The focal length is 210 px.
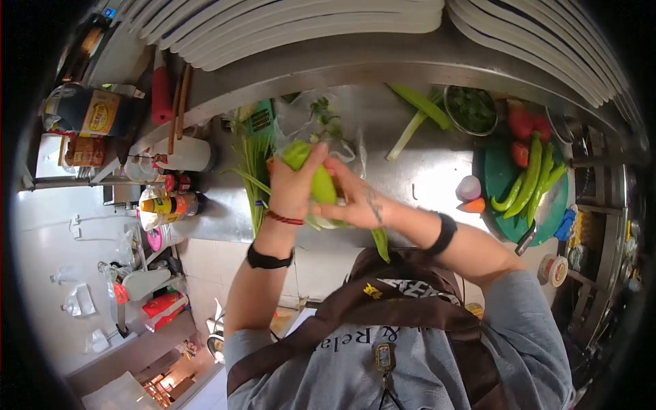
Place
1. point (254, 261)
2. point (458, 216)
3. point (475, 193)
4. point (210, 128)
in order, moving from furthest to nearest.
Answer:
point (210, 128), point (458, 216), point (475, 193), point (254, 261)

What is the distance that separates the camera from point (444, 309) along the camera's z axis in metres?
0.235

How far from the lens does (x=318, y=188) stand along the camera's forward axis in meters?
0.318

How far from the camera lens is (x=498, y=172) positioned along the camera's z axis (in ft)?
1.470

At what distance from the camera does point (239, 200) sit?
2.182 ft

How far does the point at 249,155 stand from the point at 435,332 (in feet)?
2.121

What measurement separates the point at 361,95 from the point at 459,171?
351 mm

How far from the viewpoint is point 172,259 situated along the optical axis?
1.760m

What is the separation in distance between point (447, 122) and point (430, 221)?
0.385 meters

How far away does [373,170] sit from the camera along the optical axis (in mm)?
565

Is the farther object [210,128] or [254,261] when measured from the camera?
[210,128]

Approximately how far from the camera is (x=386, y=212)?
11.50 inches

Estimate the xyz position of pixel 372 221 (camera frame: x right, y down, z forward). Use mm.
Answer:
(52, 12, 297)

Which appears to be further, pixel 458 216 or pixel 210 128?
pixel 210 128

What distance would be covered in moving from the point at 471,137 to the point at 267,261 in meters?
0.624

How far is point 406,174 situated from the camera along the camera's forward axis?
0.553 metres

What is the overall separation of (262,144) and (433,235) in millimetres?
547

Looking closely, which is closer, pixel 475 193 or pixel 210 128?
pixel 475 193

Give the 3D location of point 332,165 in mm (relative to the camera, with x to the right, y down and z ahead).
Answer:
(-5, -75, 325)

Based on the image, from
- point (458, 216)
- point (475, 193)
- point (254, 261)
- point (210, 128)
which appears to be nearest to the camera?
point (254, 261)

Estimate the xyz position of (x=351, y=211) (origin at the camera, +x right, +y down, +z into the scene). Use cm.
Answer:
(2.1, -0.3, 29.9)

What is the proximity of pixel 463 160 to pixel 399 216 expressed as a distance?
396mm

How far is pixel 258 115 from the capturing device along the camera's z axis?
614mm
